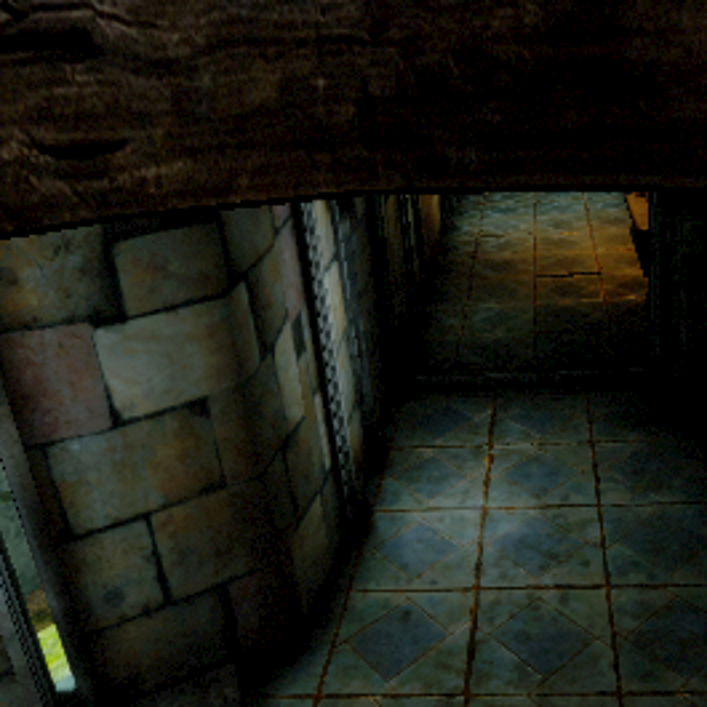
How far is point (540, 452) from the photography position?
7.64 meters

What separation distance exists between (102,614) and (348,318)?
2.84 metres

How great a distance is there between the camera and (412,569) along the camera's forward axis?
21.4ft

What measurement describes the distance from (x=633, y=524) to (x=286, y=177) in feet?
18.6

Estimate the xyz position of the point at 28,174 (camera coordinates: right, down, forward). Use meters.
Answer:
(-0.58, -0.33, 1.65)

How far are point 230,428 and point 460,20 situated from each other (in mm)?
3885

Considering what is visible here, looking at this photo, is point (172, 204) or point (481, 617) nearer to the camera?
point (172, 204)

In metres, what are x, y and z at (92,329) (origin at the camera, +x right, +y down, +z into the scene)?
(-1.29, -0.15, 4.64)

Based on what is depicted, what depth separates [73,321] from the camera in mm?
4590

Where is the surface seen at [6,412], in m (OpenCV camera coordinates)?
(-1.67, 0.27, 4.61)

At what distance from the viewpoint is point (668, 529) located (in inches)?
253

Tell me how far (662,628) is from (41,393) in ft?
13.4

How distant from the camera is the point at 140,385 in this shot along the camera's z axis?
15.9ft

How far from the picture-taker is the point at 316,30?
1.55 m

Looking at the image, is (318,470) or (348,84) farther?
(318,470)

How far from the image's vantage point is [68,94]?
1604 millimetres

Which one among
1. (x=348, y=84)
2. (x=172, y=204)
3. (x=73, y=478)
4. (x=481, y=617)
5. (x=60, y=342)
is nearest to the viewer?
(x=348, y=84)

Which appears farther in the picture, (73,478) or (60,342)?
(73,478)

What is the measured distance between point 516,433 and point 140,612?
152 inches

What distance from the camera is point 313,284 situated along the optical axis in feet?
19.6

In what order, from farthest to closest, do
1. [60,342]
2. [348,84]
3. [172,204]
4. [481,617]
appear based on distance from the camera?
[481,617] > [60,342] > [172,204] > [348,84]

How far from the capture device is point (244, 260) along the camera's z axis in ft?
16.4

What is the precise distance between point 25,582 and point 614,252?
1316 cm
